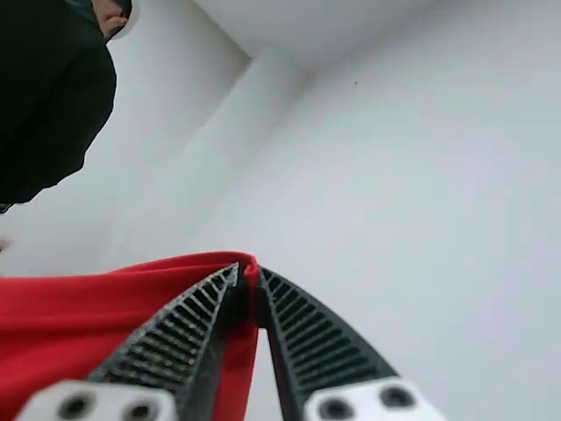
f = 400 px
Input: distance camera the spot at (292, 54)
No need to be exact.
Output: 1.4m
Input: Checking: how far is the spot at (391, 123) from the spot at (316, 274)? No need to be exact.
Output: 0.3m
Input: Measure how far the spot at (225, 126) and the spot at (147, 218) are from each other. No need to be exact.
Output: 0.4m
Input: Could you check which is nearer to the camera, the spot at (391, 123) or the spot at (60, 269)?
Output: The spot at (391, 123)
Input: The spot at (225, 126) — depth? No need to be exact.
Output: 1.4m
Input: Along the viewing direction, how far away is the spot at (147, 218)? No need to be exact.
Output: 1.3m
